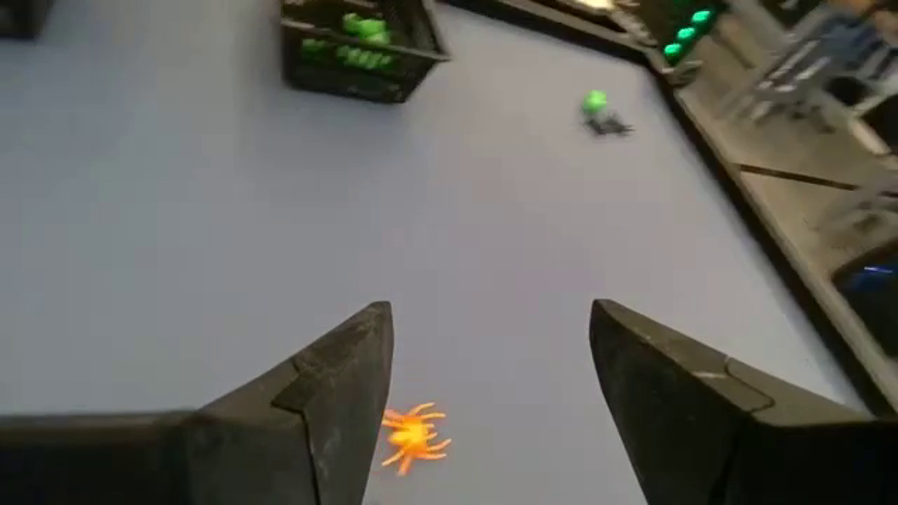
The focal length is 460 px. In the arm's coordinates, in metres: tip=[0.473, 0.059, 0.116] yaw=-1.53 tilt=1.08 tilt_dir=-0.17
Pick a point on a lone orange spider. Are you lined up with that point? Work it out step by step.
Lone orange spider: pixel (411, 431)
Spot straight below the gripper: (371, 454)
Gap right in the picture ~ 0.017 m
Gap up in the picture ~ 0.011 m
Picture right, in the arm's axes = (cos(yaw), sin(yaw)) = (cos(-1.53), sin(-1.53)) = (0.041, -0.999)
Picture up, in the arm's axes = (-sin(yaw), cos(yaw)) = (0.999, 0.041)
Move = gap right * picture right + gap up * picture up = 0.017 * (0.041, -0.999) + 0.011 * (0.999, 0.041) = (0.012, -0.017) m
New position = tip + move = (0.473, 0.059) + (0.012, -0.017) = (0.485, 0.042) m
Length of the move = sqrt(0.012**2 + (-0.017)**2) = 0.021 m
Lined up (within 0.02 m)? 0.021 >= 0.02, so no
